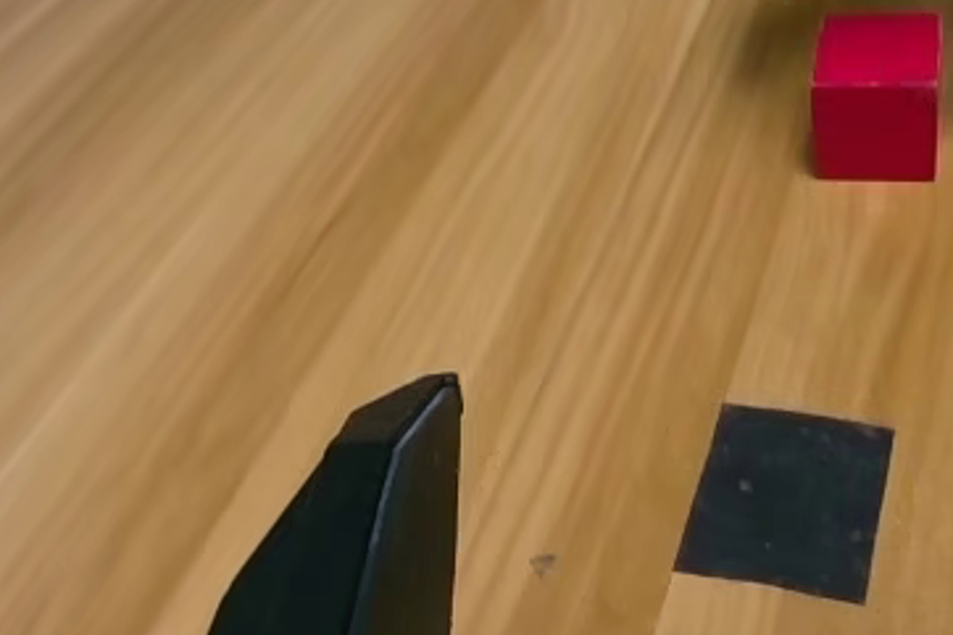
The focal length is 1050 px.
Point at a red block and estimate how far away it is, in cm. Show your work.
Pixel: (875, 59)
Edge pixels: (876, 14), (876, 180)
Span in the image = 180 - 14 = 166 px
Real span ≈ 5.5 cm
Distance from the camera = focal length * real span / span in the image = 1050 * 5.5 / 166 = 34.8 cm
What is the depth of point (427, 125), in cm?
42.0
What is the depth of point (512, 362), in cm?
32.8
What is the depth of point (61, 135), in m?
0.461
